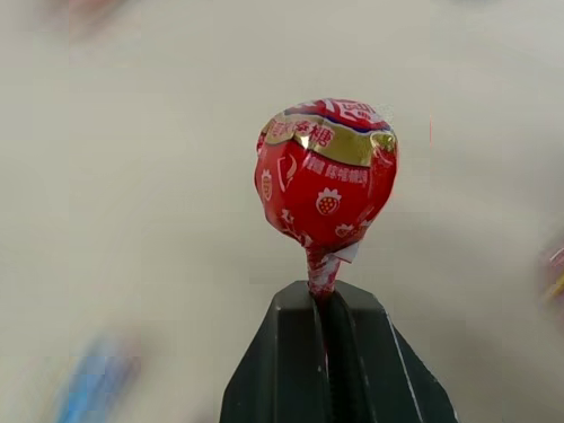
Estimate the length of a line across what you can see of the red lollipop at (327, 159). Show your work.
True size ≈ 2.8 cm
Edge pixels: (281, 233), (363, 104)
Size in pixels = sqrt((363 - 281)^2 + (233 - 104)^2) = 153 px
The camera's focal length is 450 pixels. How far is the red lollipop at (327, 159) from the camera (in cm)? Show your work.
Distance = focal length * true size / size in pixels = 450 * 2.8 / 153 = 8.2 cm
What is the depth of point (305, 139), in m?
0.076
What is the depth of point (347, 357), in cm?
7.1
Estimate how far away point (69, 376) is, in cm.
17.6
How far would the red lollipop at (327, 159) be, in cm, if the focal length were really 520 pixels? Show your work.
Distance = focal length * true size / size in pixels = 520 * 2.8 / 153 = 9.5 cm
